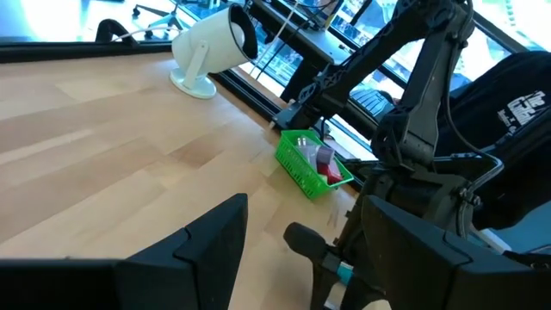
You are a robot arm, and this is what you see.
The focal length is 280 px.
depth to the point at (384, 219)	3 inches
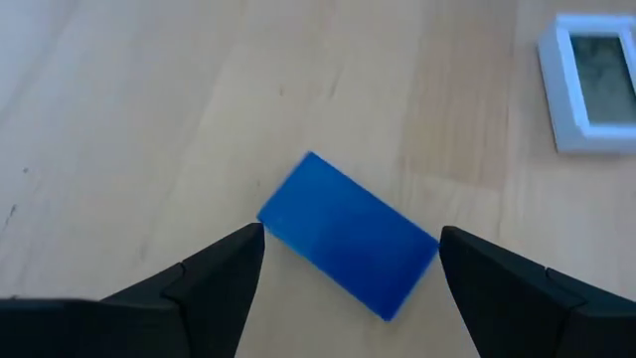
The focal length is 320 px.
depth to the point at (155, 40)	7 inches
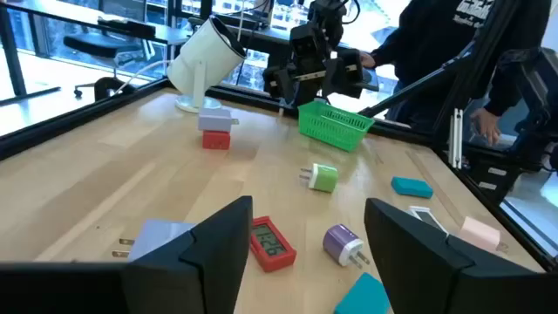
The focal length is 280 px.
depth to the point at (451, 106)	27 inches
